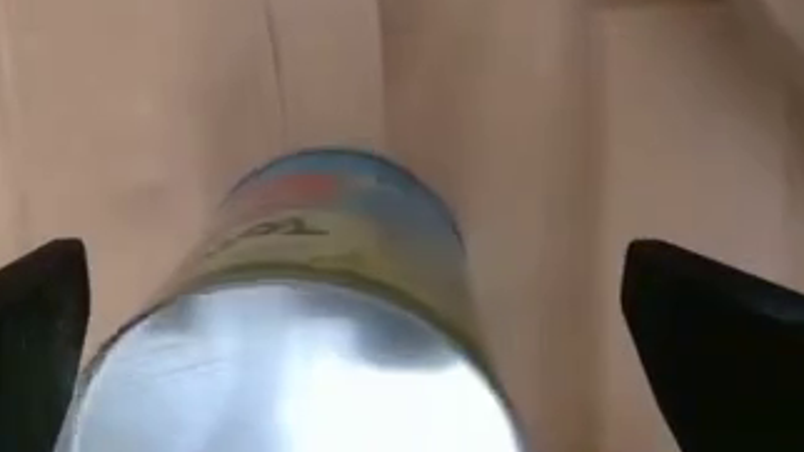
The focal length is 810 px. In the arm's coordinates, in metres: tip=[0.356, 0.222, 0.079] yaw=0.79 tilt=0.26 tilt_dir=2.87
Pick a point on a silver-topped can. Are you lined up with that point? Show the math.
Silver-topped can: at (298, 423)
Spot straight below the gripper: (370, 265)
Gap right in the picture ~ -0.009 m
Gap up in the picture ~ -0.020 m
Picture right, in the arm's axes = (cos(yaw), sin(yaw)) = (cos(0.79), sin(0.79)) = (0.704, 0.710)
Picture up, in the arm's axes = (-sin(yaw), cos(yaw)) = (-0.710, 0.704)
Move = gap right * picture right + gap up * picture up = -0.009 * (0.704, 0.710) + (-0.020) * (-0.710, 0.704) = (0.008, -0.020) m
Target = tip + move = (0.356, 0.222) + (0.008, -0.020) = (0.364, 0.202) m
Length of the move = sqrt(0.008**2 + (-0.020)**2) = 0.022 m
Lined up (within 0.02 m)? 0.022 >= 0.02, so no
